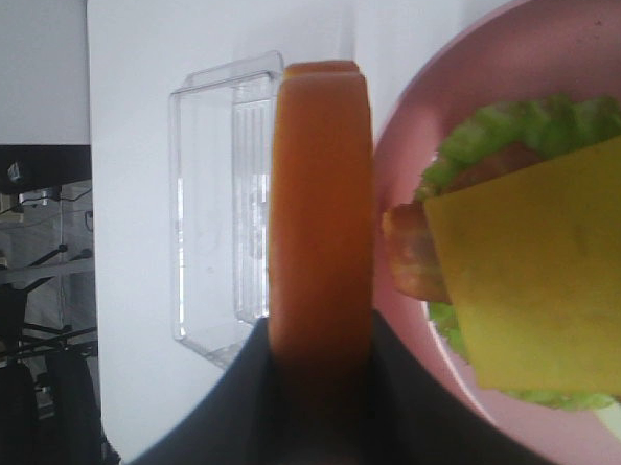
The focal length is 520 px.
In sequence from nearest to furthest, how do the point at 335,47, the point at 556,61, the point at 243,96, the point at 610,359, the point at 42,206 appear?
the point at 610,359 → the point at 556,61 → the point at 335,47 → the point at 243,96 → the point at 42,206

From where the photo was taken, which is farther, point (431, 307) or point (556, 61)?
point (431, 307)

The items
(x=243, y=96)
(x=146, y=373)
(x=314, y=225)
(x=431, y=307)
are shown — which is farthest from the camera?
(x=146, y=373)

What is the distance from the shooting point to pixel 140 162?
550mm

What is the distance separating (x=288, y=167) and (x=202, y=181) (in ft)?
1.126

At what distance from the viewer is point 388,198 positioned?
0.843 ft

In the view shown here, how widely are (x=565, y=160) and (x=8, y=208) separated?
3.664 metres

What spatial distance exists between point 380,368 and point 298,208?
3.1cm

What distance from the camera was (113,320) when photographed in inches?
25.83

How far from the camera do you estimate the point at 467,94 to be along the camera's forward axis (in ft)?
0.738

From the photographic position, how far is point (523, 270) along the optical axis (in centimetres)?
19.5

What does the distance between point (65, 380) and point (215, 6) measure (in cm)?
195.1

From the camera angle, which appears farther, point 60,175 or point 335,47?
point 60,175

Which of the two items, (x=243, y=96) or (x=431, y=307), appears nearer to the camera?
(x=431, y=307)

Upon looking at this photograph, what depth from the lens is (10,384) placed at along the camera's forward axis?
6.757 feet

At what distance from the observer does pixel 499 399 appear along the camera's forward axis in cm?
23.2

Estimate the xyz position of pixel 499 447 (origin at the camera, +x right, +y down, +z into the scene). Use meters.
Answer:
(0.024, 0.028, 0.068)

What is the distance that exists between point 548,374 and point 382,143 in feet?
0.389

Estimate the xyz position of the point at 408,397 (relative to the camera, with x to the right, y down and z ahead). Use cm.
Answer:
(1.5, 2.6, 8.3)

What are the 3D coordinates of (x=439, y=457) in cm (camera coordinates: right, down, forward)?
(1.6, 2.8, 6.6)

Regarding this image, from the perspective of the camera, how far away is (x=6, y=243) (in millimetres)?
3864

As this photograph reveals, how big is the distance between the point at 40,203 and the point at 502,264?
3.642 meters

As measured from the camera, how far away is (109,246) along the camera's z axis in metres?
0.645
